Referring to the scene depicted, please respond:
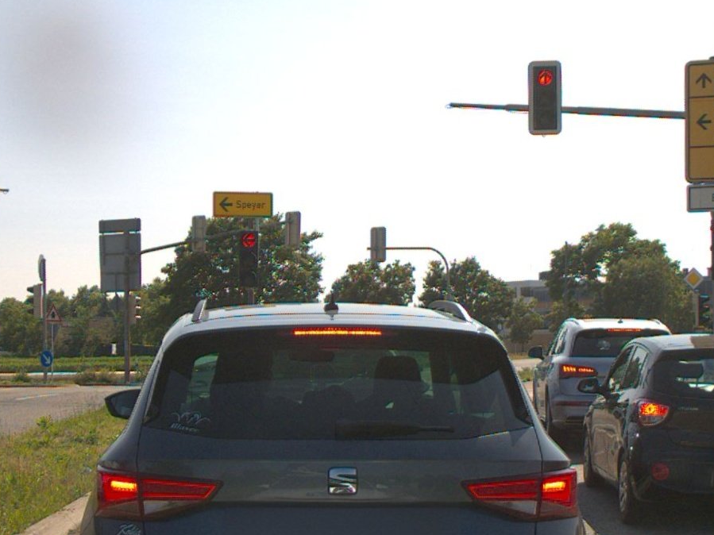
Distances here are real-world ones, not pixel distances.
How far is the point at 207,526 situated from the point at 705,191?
73.6 feet

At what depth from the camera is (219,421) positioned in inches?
155

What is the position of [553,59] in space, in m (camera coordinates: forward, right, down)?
(25.37, 3.81, -3.85)

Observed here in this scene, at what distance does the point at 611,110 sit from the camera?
25601 mm

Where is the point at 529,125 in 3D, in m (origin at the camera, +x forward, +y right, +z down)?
(25.25, 3.33, -2.61)

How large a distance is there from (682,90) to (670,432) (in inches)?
646

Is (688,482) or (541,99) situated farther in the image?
(541,99)

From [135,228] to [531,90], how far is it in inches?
1156

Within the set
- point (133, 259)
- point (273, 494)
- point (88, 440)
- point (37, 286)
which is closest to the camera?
point (273, 494)

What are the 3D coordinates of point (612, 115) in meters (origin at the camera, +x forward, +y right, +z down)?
(25.57, 5.00, -2.84)

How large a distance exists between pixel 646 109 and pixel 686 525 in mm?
16414

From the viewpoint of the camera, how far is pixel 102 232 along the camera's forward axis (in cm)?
5243

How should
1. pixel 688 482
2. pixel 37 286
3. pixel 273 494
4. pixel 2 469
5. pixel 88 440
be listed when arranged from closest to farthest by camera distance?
1. pixel 273 494
2. pixel 688 482
3. pixel 2 469
4. pixel 88 440
5. pixel 37 286

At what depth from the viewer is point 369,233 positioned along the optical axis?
51691 millimetres

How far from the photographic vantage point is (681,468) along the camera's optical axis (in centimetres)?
983

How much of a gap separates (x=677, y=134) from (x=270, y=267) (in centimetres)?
4406

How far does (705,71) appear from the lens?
993 inches

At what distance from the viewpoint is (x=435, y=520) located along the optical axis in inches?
159

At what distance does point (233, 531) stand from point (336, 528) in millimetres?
335

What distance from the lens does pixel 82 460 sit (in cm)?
1293

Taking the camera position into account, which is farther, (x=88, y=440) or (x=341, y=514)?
(x=88, y=440)

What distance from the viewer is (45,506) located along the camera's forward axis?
9.79 meters

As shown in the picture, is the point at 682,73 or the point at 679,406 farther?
the point at 682,73
